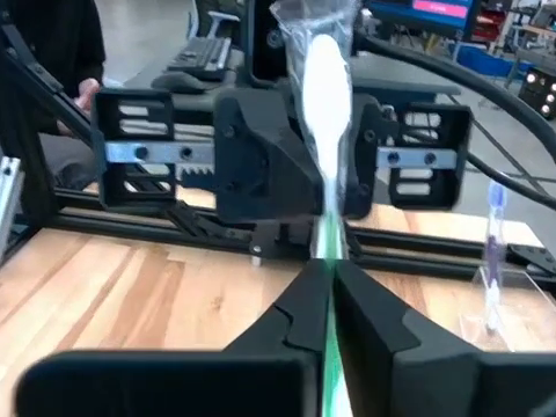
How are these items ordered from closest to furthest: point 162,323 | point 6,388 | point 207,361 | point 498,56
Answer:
point 207,361 → point 6,388 → point 162,323 → point 498,56

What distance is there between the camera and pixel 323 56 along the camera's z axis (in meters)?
0.138

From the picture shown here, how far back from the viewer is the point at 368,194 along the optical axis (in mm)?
176

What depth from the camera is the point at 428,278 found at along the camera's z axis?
0.518m

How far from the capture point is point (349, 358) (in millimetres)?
84

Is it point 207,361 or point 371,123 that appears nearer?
point 207,361

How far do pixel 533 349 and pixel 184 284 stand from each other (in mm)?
427

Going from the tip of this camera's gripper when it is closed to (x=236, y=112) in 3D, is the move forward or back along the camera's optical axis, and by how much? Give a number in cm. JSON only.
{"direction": "forward", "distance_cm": 5.0}

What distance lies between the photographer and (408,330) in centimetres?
6.3

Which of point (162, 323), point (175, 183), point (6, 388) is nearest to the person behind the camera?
point (175, 183)

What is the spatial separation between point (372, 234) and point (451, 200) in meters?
0.367

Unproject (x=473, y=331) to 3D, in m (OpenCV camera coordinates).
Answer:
(0.237, 0.150, 0.442)

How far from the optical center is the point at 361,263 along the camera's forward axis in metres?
0.521

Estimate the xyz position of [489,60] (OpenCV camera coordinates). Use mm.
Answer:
(2846, -1988, 4898)

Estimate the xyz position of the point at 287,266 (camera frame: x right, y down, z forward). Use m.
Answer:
(0.014, 0.080, 0.517)

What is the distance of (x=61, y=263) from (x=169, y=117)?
0.396 m

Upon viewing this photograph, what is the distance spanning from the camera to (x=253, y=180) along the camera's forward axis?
165mm

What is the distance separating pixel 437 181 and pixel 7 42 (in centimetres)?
45.9

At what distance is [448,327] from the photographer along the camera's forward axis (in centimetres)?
44.7

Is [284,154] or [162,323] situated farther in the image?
[162,323]

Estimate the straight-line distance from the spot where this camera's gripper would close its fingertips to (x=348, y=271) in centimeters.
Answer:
1.6

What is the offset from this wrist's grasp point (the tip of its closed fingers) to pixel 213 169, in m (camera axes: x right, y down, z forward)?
(-0.043, -0.036, 0.057)

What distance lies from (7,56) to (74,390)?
50.1cm

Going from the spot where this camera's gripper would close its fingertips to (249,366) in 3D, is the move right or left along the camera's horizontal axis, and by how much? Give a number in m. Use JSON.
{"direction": "left", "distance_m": 0.018}

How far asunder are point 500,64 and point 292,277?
5.526m

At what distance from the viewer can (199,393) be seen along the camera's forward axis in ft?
0.116

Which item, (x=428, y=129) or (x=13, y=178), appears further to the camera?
(x=13, y=178)
